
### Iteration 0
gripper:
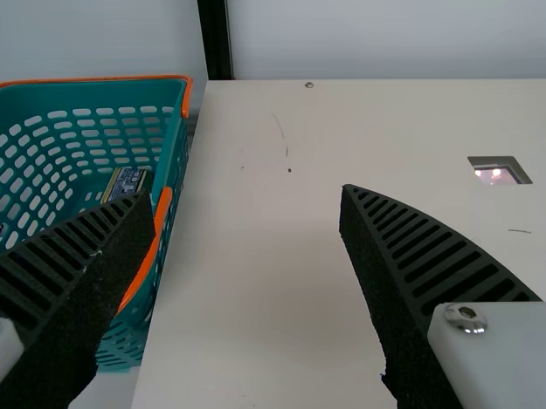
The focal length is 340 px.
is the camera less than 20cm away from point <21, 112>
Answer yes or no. No.
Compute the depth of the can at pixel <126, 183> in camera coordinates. 51.4cm.
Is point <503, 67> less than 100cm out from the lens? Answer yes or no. Yes.
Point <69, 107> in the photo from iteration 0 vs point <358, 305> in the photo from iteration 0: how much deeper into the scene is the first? 18.6cm.

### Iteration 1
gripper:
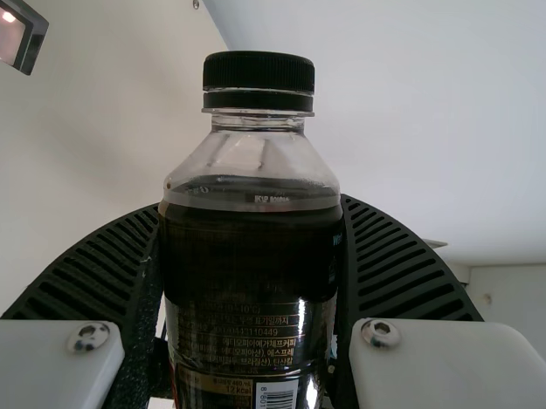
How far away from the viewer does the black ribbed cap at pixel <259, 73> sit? 9.9cm.
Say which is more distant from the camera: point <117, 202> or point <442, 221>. Point <442, 221>.
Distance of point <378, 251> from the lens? 9.7cm.
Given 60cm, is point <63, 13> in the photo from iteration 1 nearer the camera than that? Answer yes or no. Yes.
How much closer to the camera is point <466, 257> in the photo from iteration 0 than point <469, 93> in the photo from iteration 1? 49.5cm.
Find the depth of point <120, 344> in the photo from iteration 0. 29.3cm.
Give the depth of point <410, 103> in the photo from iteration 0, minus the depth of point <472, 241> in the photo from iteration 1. -78.9cm.
